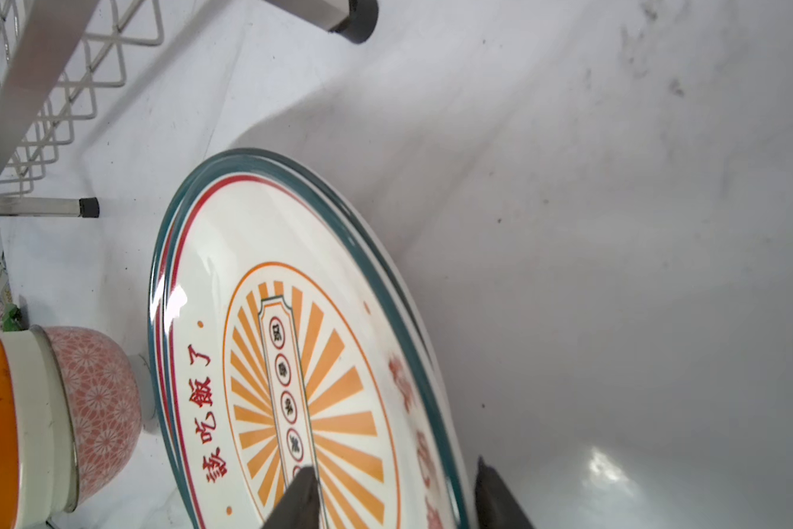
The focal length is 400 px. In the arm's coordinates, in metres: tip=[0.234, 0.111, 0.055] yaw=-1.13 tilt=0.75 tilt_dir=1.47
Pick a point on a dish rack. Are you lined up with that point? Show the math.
Dish rack: pixel (57, 20)
Where the gripper would land, going straight down: (472, 416)
Error right in the image ≈ -0.077 m
Error up in the image ≈ 0.107 m
Image right, in the arm's axes = (cos(yaw), sin(yaw)) = (cos(-1.13), sin(-1.13)) = (0.427, -0.904)
Image up, in the arm's axes = (-sin(yaw), cos(yaw)) = (0.904, 0.427)
Move = error right × image right + error up × image up = -0.077 × (0.427, -0.904) + 0.107 × (0.904, 0.427) = (0.064, 0.115) m
Goal = tip + move = (0.234, 0.111) + (0.064, 0.115) = (0.298, 0.226) m
Length of the move = √(0.064² + 0.115²) = 0.132 m
Lined up (within 0.02 m)? 0.132 ≥ 0.02, so no
